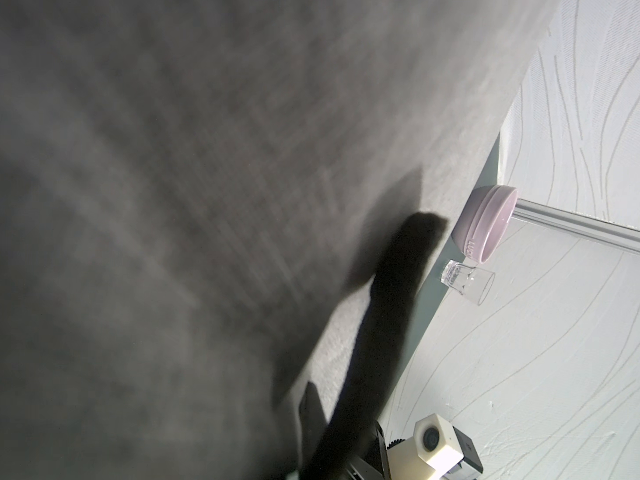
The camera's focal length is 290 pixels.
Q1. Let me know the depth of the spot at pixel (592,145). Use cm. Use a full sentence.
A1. The depth of the spot at pixel (592,145) is 53.1 cm.

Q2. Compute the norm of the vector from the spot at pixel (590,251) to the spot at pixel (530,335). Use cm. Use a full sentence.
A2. Measured point to point, the spot at pixel (590,251) and the spot at pixel (530,335) are 20.2 cm apart.

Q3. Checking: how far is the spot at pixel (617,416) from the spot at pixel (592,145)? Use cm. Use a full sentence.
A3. The real-world distance between the spot at pixel (617,416) and the spot at pixel (592,145) is approximately 44.3 cm.

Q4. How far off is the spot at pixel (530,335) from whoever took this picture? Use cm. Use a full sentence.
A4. The spot at pixel (530,335) lies at roughly 67.1 cm from the camera.

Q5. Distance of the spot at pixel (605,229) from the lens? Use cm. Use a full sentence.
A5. The camera is separated from the spot at pixel (605,229) by 66.0 cm.

